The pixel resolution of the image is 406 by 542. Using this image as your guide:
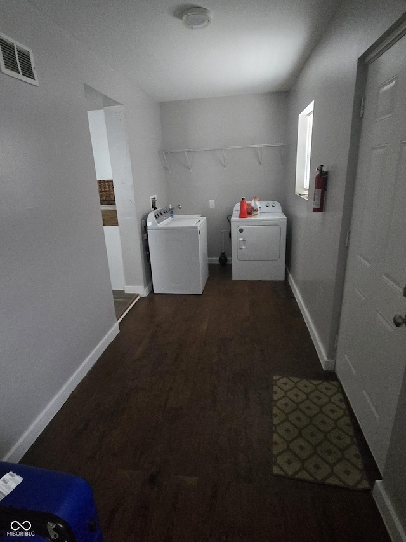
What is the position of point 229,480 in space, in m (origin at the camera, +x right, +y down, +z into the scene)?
(0.13, 1.00, 1.41)

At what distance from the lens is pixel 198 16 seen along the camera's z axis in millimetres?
1843

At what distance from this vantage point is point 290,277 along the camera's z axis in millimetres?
3727

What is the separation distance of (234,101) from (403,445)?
4.07 metres

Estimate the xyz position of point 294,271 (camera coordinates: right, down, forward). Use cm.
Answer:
(110, 0, 357)

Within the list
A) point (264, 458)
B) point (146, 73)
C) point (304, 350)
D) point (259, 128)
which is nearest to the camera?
point (264, 458)

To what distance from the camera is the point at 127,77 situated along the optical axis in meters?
2.96

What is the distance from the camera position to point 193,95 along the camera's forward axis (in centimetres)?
379

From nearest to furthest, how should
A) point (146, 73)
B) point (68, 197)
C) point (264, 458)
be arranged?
1. point (264, 458)
2. point (68, 197)
3. point (146, 73)

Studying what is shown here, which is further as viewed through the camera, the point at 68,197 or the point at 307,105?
the point at 307,105

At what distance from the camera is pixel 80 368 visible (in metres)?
2.16

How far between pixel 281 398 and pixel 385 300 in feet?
3.05

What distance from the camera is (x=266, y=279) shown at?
3889 mm

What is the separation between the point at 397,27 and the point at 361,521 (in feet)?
6.66

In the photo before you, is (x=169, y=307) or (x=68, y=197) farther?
(x=169, y=307)

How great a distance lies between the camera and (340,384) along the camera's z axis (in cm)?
196

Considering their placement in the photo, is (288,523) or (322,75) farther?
(322,75)

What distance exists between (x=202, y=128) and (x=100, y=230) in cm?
244

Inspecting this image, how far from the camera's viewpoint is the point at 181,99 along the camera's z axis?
3945mm

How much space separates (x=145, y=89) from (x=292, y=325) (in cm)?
309

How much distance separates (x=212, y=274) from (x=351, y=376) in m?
2.62

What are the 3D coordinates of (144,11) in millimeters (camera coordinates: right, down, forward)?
(-354, -1580, 1801)

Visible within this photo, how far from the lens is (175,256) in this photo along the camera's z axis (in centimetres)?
344
